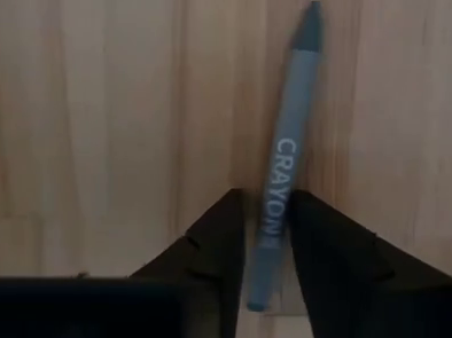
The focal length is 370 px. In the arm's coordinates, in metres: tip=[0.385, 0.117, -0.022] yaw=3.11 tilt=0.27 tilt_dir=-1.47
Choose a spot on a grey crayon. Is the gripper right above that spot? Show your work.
Grey crayon: at (286, 142)
Going straight down, the gripper lands at: (274, 210)
Offset right in the image ≈ 0.002 m
Offset up in the image ≈ 0.021 m
Image right, in the arm's axes = (cos(yaw), sin(yaw)) = (cos(3.11), sin(3.11)) = (-1.000, 0.032)
Image up, in the arm's axes = (-sin(yaw), cos(yaw)) = (-0.032, -1.000)
Move = offset right × image right + offset up × image up = 0.002 × (-1.000, 0.032) + 0.021 × (-0.032, -1.000) = (-0.003, -0.021) m
Target = tip + move = (0.385, 0.117) + (-0.003, -0.021) = (0.382, 0.096) m
Distance to move = √((-0.003)² + (-0.021)²) = 0.021 m
Lined up (within 0.02 m)? 0.021 ≥ 0.02, so no
